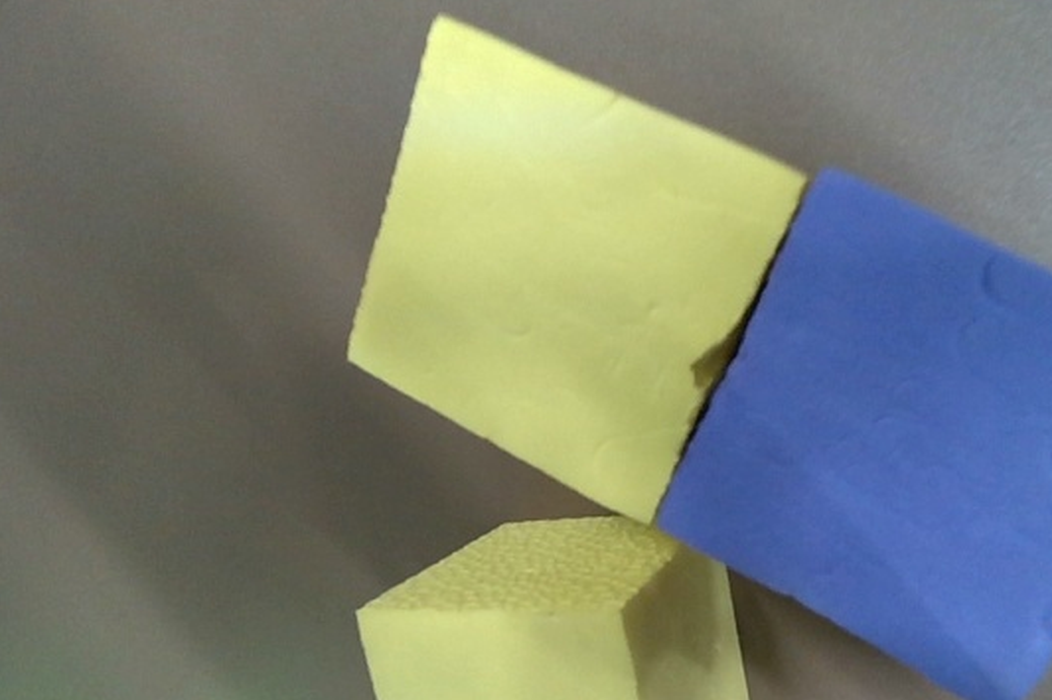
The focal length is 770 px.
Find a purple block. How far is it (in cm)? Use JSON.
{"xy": [944, 432], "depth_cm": 10.1}
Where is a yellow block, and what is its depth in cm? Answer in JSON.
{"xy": [557, 669], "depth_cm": 13.1}
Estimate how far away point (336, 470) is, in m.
0.22
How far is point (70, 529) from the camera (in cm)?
26.9
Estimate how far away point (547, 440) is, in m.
0.12
